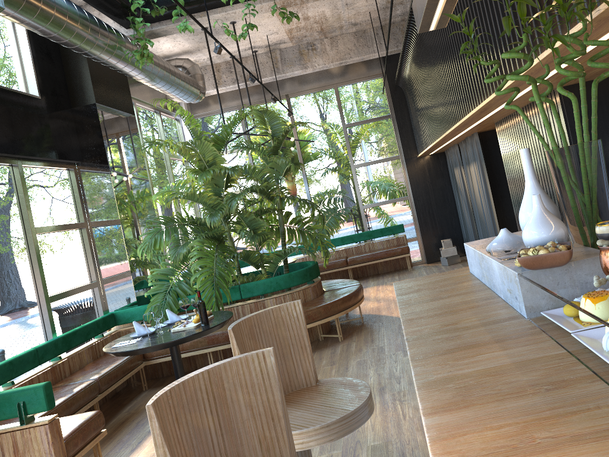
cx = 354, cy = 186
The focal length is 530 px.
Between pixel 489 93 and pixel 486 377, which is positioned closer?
pixel 486 377

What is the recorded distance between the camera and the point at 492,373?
1.32 metres

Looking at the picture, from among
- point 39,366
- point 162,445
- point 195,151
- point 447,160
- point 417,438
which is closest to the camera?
point 162,445

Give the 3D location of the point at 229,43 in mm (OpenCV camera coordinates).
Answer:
(-2063, -2345, 8657)

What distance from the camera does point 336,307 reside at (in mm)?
5844

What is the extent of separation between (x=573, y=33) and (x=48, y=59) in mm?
5859

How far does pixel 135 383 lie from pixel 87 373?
1.04 metres

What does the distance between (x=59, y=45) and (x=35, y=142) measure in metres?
1.50

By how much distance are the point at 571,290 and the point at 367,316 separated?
5.65 m

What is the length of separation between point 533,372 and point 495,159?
19.4 feet

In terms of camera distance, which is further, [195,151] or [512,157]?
[195,151]

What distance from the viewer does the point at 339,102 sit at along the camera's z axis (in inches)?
406

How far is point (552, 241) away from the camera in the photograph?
1785 millimetres

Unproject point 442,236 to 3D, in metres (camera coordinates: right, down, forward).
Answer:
(1.66, 0.96, 10.05)

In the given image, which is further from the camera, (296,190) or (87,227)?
(296,190)

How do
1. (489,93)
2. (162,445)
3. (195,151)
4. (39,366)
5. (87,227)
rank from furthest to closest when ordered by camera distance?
(195,151)
(87,227)
(39,366)
(489,93)
(162,445)

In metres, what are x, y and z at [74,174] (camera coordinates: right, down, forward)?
(-3.27, -0.14, 6.14)

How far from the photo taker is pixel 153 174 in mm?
8525

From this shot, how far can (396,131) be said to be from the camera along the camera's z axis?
33.7 feet

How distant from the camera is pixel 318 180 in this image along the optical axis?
10373mm

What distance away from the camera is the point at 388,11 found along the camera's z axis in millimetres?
8804

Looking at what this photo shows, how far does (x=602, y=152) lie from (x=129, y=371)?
494cm

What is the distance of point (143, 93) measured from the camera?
8558 millimetres
